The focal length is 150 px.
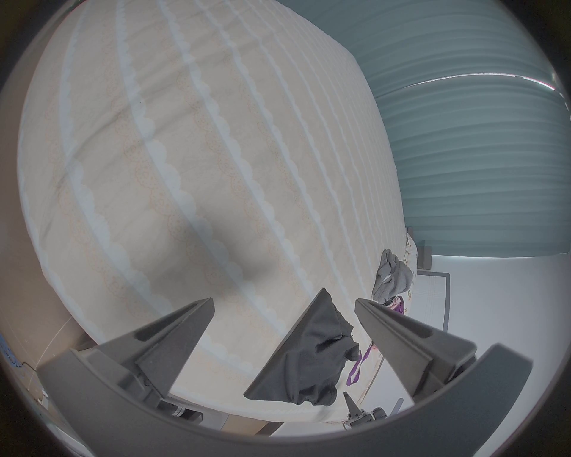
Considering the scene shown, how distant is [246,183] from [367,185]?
40.6cm

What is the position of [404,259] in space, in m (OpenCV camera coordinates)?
(0.930, 0.239, 1.006)

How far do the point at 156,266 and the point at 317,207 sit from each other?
234 mm

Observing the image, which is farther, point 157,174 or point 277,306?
point 277,306

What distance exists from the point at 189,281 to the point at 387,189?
827mm

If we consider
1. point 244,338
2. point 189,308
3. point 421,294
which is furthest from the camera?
point 421,294

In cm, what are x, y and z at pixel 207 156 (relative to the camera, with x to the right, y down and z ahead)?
(-7.9, -7.4, 14.0)

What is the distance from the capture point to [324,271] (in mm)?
271

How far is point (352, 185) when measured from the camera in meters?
0.358

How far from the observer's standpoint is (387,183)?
0.656 metres

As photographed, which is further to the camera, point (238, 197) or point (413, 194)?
point (413, 194)

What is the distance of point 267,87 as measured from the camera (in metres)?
0.187

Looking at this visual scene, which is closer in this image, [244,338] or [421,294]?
[244,338]

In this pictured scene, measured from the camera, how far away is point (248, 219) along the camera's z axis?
172mm

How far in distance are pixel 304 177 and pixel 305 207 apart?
4.9cm

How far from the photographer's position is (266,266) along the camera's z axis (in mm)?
188

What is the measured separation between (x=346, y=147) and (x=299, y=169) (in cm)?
20.9

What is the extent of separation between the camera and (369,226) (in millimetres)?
439

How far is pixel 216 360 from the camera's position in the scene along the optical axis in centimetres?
13.6

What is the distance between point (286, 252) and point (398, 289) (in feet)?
1.677

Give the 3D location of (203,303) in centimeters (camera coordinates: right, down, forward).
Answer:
(-5.0, 4.6, 8.3)

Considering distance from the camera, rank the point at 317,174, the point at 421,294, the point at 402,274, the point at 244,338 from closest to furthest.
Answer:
the point at 244,338 → the point at 317,174 → the point at 402,274 → the point at 421,294

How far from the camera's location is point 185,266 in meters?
0.127
